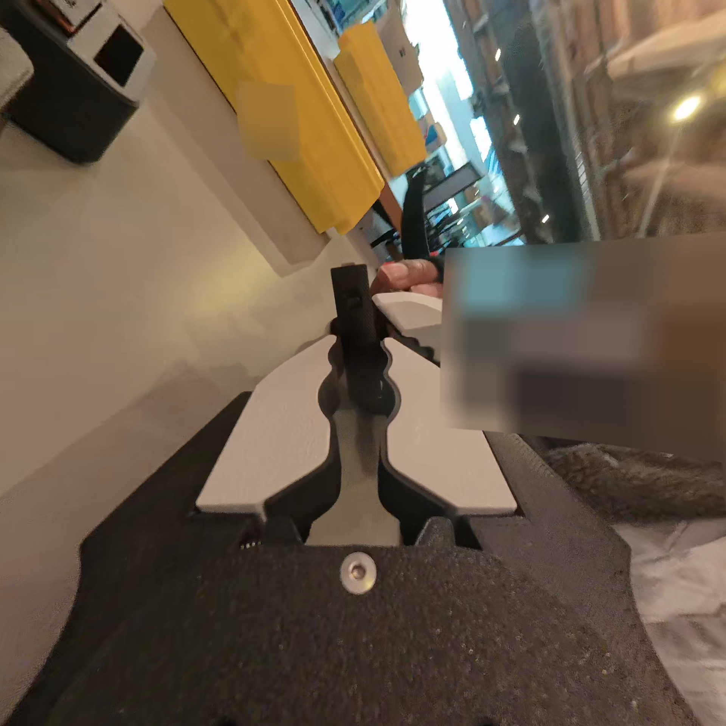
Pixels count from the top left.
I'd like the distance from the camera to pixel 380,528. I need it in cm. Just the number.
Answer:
26.6
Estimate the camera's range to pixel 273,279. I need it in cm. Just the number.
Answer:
28.5
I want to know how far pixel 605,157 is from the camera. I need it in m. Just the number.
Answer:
3.935
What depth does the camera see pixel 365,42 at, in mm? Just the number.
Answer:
646
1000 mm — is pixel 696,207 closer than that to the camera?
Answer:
No
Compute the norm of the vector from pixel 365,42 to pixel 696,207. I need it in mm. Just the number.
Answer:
4570
